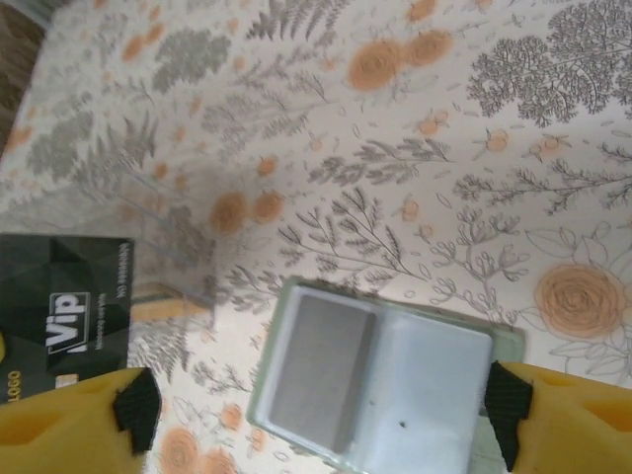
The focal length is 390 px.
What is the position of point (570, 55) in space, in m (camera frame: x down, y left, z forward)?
(-0.112, -0.156, 0.236)

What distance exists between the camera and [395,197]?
26.6cm

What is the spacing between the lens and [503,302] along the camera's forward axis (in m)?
0.217

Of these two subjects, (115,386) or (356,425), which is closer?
(115,386)

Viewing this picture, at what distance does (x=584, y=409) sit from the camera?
6.7 centimetres

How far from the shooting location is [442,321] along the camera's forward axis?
0.226 metres

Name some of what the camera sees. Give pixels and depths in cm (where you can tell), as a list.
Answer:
- clear plastic case (173, 263)
- card holder (385, 391): 22.5 cm
- black card (64, 310): 17.6 cm

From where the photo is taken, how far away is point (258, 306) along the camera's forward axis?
0.295 metres

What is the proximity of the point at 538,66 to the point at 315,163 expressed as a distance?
164 millimetres

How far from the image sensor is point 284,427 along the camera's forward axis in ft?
0.819

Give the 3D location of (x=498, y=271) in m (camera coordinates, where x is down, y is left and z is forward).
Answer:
(0.020, -0.104, 0.223)

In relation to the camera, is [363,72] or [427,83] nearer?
[427,83]

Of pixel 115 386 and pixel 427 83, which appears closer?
pixel 115 386

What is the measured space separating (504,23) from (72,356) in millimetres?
330

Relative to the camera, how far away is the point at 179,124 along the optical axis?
40.7cm

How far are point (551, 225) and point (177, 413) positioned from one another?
0.298 m

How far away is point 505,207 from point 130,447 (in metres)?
0.221

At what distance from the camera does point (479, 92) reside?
258 mm
